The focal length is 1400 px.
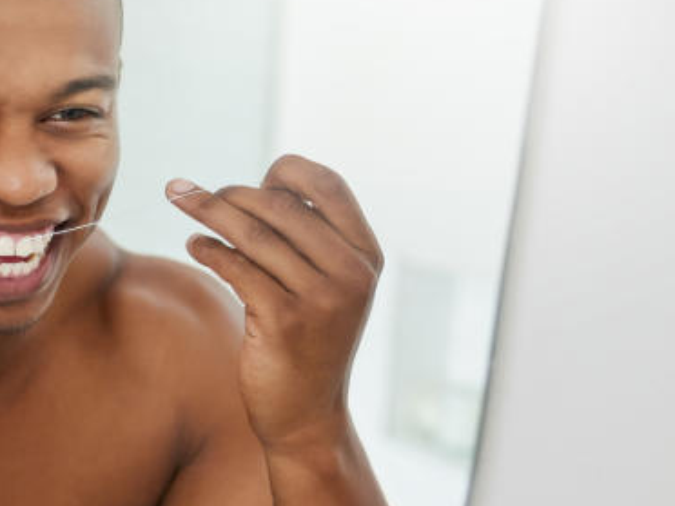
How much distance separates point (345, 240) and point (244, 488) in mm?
151

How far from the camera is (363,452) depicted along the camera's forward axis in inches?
31.7

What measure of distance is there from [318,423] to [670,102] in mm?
373

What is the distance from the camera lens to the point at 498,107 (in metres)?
0.86

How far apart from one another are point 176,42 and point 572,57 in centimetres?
32

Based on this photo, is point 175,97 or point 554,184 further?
point 554,184

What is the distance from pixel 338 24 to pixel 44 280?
0.74ft

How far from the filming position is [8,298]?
27.2 inches

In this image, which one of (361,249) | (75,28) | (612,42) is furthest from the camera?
(612,42)

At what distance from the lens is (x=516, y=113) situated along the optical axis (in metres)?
0.87

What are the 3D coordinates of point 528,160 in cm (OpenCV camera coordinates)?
(12, -6, 89)

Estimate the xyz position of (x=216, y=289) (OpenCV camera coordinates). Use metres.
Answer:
(-0.07, 0.02, 0.75)

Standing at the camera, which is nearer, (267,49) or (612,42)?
(267,49)

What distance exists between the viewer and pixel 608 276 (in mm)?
992

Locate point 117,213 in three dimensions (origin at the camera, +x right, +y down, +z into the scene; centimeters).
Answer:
(-11, -2, 72)

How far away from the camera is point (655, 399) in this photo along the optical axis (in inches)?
40.1

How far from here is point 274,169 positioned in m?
0.77

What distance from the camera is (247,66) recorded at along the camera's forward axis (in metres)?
0.75

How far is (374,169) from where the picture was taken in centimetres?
81

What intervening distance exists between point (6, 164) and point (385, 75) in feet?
0.80

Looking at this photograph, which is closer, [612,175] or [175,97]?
[175,97]

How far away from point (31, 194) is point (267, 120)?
0.15 m

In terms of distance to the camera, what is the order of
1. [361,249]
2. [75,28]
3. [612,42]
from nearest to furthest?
[75,28], [361,249], [612,42]
